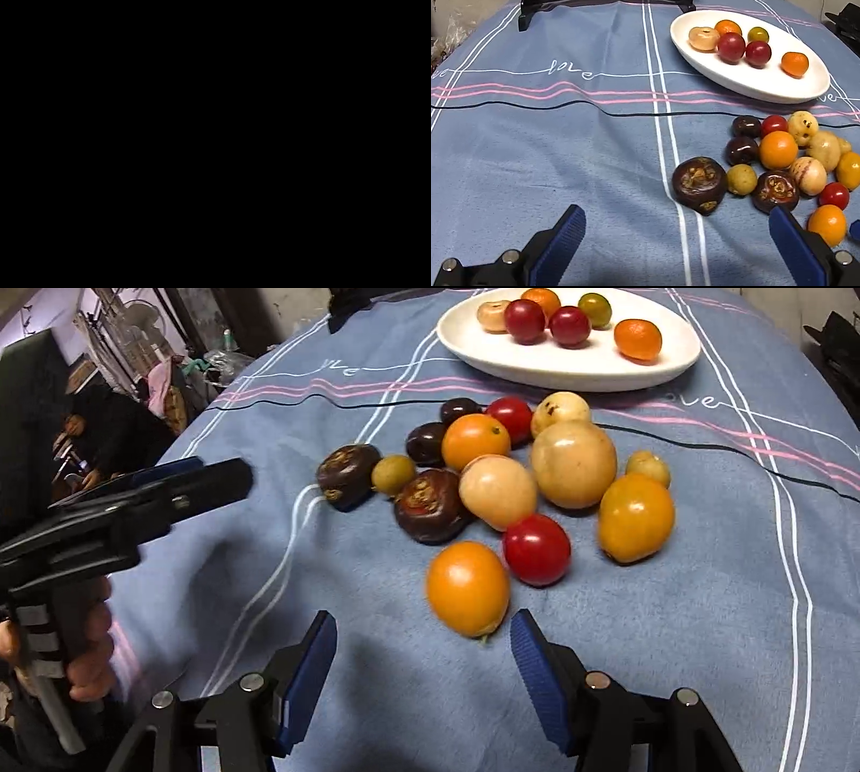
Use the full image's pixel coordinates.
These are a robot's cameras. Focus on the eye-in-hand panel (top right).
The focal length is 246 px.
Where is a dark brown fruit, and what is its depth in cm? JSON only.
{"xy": [700, 184], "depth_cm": 18.2}
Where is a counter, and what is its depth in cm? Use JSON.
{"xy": [516, 140], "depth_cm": 20.0}
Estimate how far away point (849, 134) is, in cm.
27.5
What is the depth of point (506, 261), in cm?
6.2
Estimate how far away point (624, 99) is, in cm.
26.3
